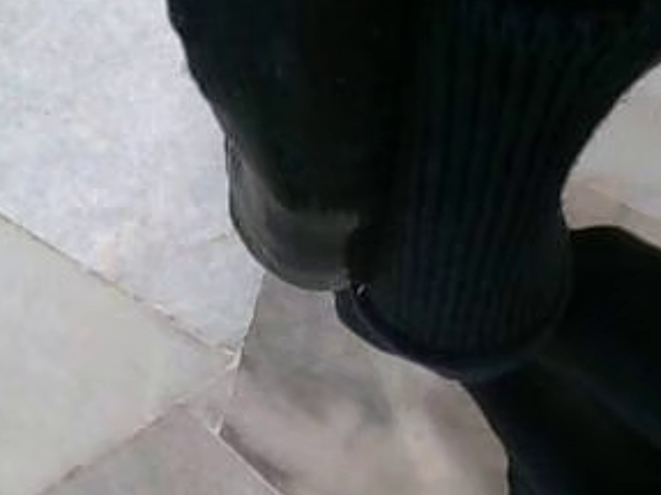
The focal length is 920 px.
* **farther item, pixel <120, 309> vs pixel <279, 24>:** pixel <120, 309>
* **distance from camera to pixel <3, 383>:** 70 cm
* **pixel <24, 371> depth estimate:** 69 cm
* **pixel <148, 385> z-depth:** 69 cm
